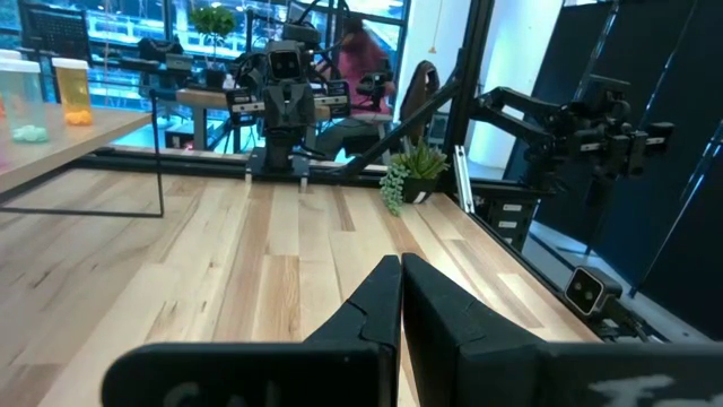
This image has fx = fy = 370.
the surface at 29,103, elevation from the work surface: 18 centimeters
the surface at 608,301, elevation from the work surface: 4 centimeters
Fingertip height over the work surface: 19 centimeters
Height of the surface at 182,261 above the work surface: 0 centimeters
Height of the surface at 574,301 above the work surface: 2 centimeters
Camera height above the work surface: 24 centimeters
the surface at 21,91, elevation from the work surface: 19 centimeters
